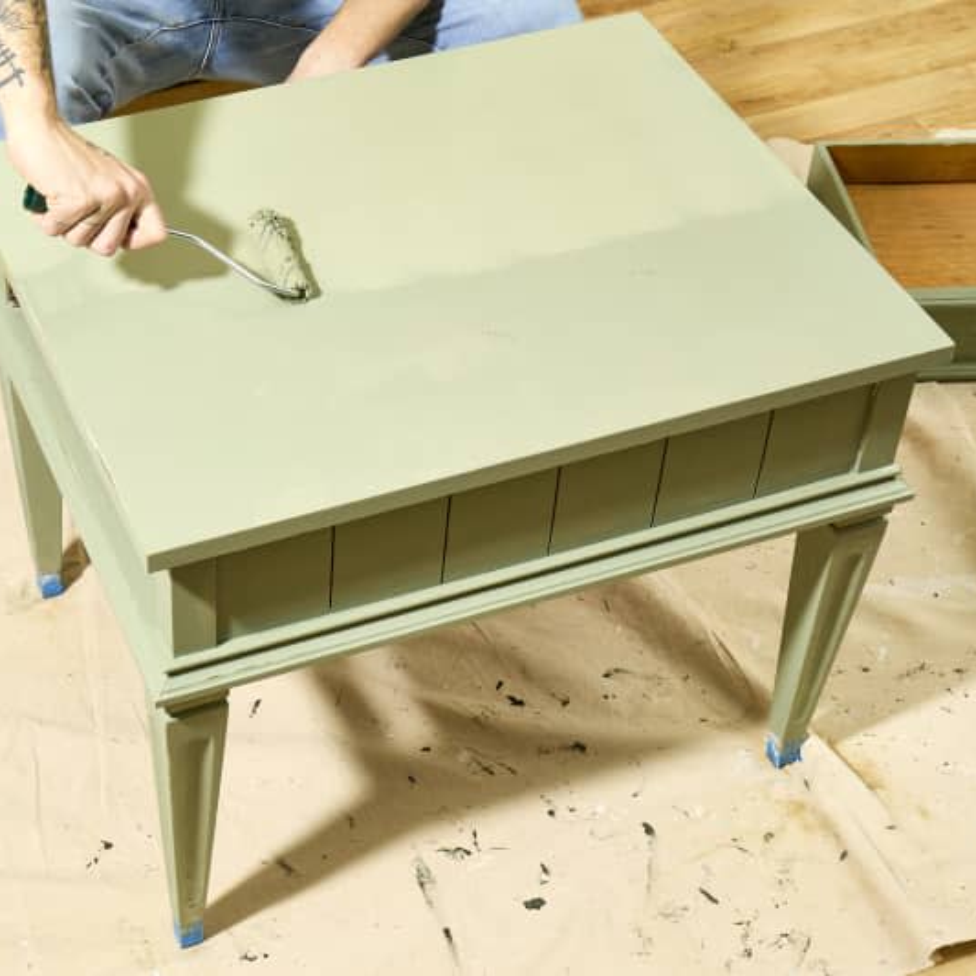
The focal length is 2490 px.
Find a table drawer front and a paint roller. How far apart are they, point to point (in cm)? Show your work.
Table drawer front: at (539, 517), depth ≈ 180.6 cm
Paint roller: at (266, 238), depth ≈ 186.2 cm
Difference in the image plane ≈ 28.8 cm
Depth difference = 186.2 − 180.6 = 5.6 cm
Total distance = √(difference in the image plane² + depth difference²) = √(28.8² + 5.6²) = 29.3 cm
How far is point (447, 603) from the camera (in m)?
1.820
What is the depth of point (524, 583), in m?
1.840
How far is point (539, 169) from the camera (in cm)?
197.5
